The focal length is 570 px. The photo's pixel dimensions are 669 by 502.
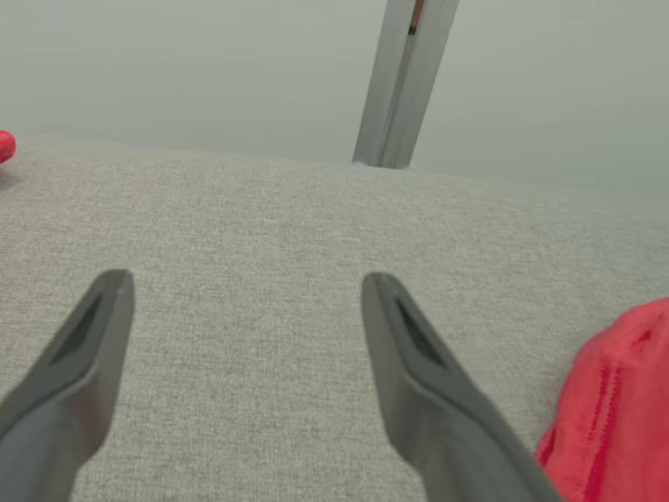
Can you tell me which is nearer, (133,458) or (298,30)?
(133,458)

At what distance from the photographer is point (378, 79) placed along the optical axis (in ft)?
2.331

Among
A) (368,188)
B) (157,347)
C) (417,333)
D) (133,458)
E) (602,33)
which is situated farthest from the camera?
(602,33)

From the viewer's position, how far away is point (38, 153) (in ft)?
1.216

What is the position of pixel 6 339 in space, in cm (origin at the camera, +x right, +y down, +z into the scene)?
(-13.7, 3.7, 21.7)

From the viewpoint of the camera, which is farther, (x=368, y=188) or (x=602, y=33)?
(x=602, y=33)

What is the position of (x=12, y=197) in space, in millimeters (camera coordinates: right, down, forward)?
(-191, -33, 309)

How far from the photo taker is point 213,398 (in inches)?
8.54

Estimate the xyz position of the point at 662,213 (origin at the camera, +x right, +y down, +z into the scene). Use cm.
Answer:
(23.6, -2.7, 46.0)

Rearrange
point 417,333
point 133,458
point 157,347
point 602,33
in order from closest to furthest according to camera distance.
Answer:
1. point 417,333
2. point 133,458
3. point 157,347
4. point 602,33

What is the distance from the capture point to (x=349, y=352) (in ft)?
0.834

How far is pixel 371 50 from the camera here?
0.689 m

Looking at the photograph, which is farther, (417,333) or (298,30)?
(298,30)

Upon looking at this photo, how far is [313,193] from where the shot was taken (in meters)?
0.384

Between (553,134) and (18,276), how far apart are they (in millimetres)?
696

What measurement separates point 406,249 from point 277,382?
133mm

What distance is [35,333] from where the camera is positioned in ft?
0.730

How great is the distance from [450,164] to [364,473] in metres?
0.624

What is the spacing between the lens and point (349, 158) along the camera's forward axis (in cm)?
75.9

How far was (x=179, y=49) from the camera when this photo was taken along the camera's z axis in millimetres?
653

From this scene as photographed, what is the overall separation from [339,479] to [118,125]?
2.017ft

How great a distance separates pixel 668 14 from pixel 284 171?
549mm

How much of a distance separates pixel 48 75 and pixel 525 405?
647mm
